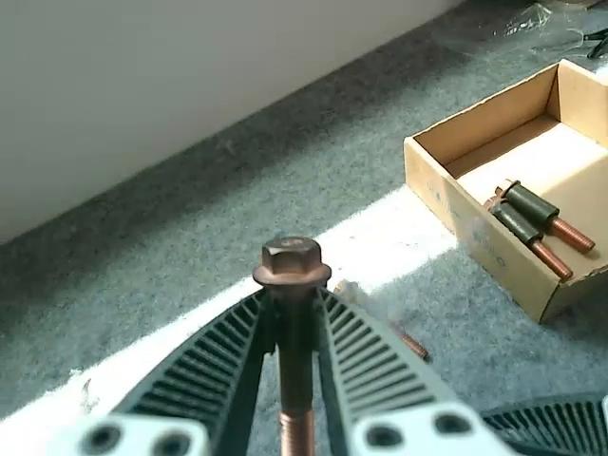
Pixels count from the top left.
Q1. What's the length of the vector from the copper bolt @ (x=291, y=270) to the pale wall @ (x=143, y=85)?
A1. approx 357 mm

Q2. Find the real distance, not the image one, between point (x=222, y=330) and point (x=39, y=330).
A2. Approximately 327 mm.

Q3. Can you estimate how far point (x=375, y=314) is from point (x=255, y=93)?
A3. Estimated: 287 mm.

